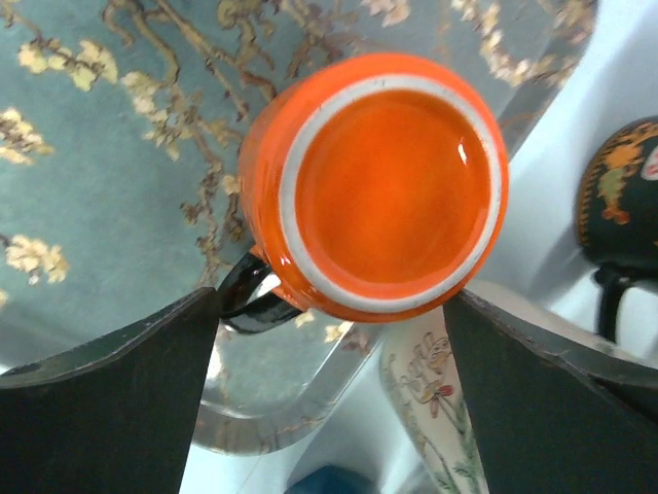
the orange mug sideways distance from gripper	1.7 centimetres right
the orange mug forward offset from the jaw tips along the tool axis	0.8 centimetres
